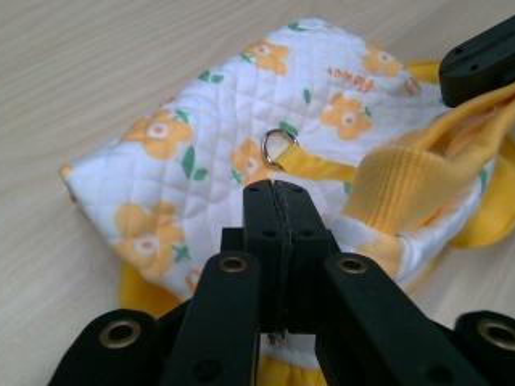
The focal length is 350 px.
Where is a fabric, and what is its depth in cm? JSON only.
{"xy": [313, 84], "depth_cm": 19.8}
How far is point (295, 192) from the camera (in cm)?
9.3
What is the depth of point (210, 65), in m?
0.23
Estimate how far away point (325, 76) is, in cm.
20.2
